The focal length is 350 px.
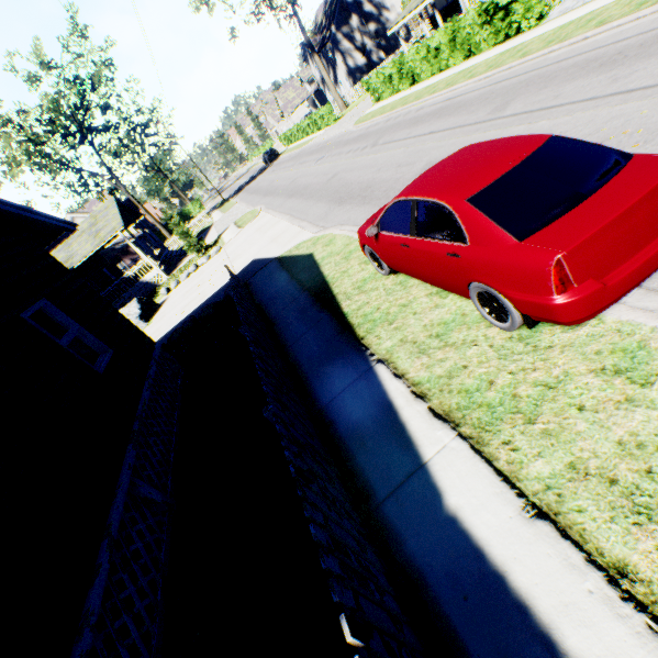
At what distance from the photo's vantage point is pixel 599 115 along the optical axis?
6599 mm

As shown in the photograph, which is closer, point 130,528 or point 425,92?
point 130,528

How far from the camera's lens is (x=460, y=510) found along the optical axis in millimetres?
3126

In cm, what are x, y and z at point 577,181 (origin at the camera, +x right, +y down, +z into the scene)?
(239, -142, 339)

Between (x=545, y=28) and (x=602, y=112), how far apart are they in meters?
10.3

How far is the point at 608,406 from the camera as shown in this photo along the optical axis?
3.01 metres

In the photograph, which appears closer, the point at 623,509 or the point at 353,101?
the point at 623,509

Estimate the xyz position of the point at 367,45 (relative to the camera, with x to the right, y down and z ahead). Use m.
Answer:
(4.90, -36.13, 44.03)

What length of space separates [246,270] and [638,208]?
1243 centimetres

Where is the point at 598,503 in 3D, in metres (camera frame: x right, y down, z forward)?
(1.96, 1.27, 2.61)

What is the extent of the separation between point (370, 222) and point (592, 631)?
5.60 metres

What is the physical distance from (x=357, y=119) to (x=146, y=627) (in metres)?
30.7

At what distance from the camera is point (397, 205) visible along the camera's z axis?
16.6ft

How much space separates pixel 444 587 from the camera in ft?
9.21

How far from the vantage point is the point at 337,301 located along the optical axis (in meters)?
7.26

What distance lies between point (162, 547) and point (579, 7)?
1992 centimetres

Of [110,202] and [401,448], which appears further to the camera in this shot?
[110,202]

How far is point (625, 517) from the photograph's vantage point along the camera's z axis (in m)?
2.48

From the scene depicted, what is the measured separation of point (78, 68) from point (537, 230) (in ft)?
138

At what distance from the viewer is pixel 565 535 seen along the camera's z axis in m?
2.60

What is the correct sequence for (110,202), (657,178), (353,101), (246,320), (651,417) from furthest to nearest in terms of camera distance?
1. (353,101)
2. (110,202)
3. (246,320)
4. (657,178)
5. (651,417)

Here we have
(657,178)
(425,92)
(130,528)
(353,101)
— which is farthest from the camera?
(353,101)

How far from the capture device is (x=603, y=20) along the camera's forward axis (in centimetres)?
992
